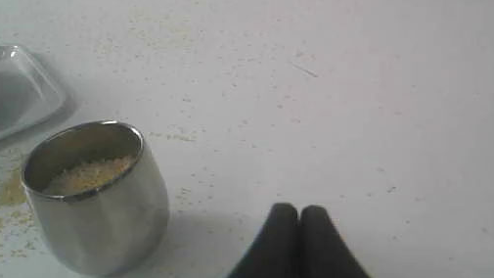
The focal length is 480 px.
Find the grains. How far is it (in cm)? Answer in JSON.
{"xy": [85, 173], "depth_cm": 31.1}
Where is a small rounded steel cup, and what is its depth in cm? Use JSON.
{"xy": [97, 196], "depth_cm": 27.1}
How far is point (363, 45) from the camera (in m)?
0.53
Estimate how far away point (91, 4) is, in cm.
69.3
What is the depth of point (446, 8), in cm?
59.3
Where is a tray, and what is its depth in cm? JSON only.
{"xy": [22, 94], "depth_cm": 49.8}
